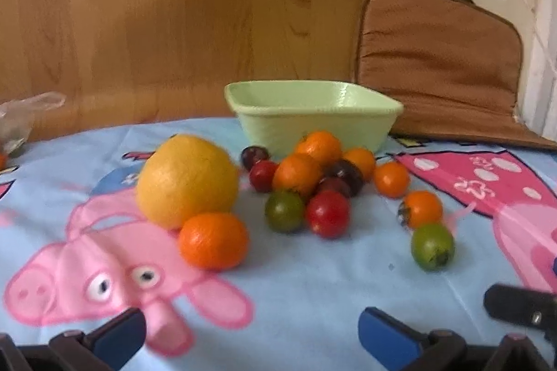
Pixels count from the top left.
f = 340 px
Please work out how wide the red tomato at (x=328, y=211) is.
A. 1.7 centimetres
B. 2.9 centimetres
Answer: B
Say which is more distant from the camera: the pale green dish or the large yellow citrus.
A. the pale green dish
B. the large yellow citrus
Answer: A
